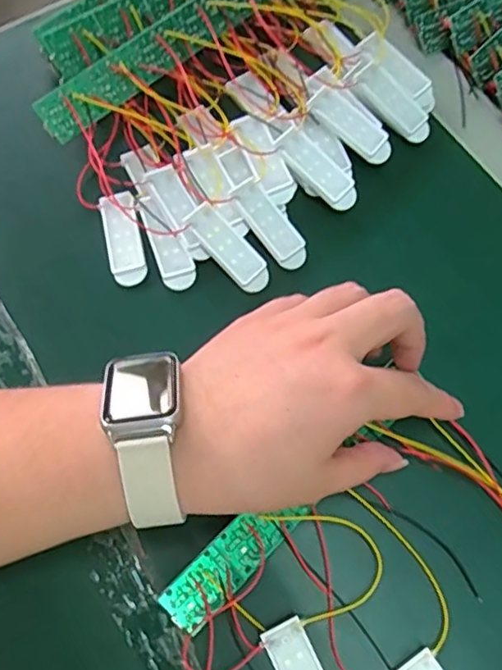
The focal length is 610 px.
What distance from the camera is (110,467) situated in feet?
0.791

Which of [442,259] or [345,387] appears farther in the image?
[442,259]

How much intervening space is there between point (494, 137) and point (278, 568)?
302 millimetres

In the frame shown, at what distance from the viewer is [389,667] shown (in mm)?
284

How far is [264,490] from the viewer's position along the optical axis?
260 millimetres

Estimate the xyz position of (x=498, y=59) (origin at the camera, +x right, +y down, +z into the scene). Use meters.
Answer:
(0.166, -0.185, 0.410)

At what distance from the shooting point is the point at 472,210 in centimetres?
38.5

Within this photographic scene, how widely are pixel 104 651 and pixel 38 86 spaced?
33.0 centimetres

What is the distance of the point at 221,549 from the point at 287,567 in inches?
1.38

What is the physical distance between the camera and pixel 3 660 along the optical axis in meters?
0.283

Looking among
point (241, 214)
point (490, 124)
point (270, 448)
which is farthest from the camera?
point (490, 124)

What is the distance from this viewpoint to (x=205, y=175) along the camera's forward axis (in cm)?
36.7

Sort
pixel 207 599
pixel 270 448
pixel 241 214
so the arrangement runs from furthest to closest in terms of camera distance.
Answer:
pixel 241 214 > pixel 207 599 > pixel 270 448

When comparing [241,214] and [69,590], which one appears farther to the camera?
[241,214]

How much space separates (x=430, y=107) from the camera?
0.398 meters

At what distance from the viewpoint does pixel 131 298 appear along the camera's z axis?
0.360m

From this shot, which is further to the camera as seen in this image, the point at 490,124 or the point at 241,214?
the point at 490,124

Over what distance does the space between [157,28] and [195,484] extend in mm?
283

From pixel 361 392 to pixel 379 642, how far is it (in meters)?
0.130

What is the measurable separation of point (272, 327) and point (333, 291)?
3.9cm

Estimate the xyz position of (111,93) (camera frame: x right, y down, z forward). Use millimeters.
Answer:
(-84, -146, 373)

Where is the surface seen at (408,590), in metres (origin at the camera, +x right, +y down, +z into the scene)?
(0.079, 0.127, 0.298)

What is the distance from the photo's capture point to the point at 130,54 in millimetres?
373
